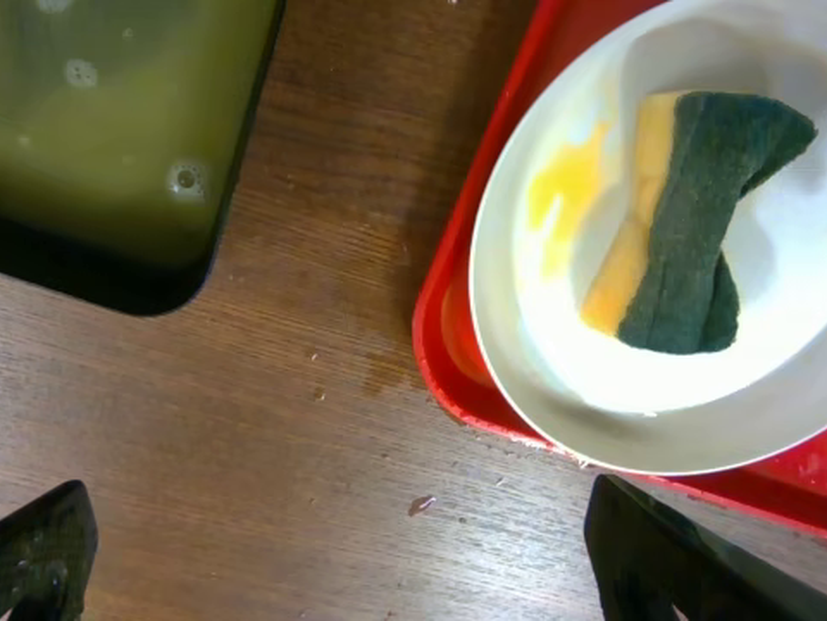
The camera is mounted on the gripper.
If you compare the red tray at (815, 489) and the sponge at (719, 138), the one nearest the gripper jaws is the sponge.
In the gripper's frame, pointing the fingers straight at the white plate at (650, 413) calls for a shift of 13.9 centimetres to the right and 8.0 centimetres down.
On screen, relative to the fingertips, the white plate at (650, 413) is higher.
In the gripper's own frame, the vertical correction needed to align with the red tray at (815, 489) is 12.1 centimetres down.
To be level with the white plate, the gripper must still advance 13.6 centimetres.
